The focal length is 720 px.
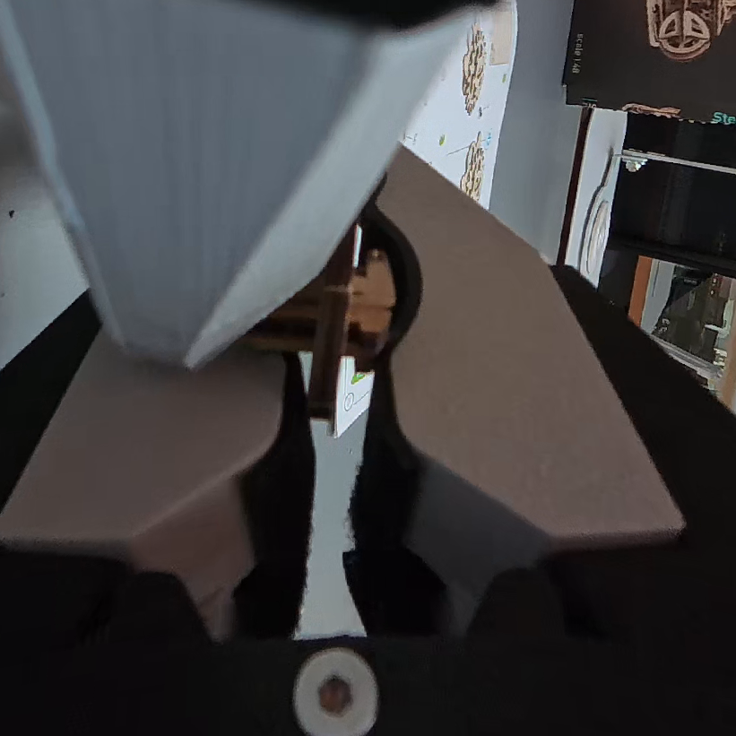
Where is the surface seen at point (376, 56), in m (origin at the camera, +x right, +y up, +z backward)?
(0.000, 0.017, -0.037)

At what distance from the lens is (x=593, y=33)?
390mm

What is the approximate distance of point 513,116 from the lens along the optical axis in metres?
0.344

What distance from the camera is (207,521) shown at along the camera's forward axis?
0.072 m

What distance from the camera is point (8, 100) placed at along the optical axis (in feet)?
0.135

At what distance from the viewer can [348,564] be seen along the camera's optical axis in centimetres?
30.2

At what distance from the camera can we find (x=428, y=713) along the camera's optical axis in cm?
5.7

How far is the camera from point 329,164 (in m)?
0.046

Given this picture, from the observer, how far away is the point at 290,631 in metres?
0.234

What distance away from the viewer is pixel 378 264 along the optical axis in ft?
0.290
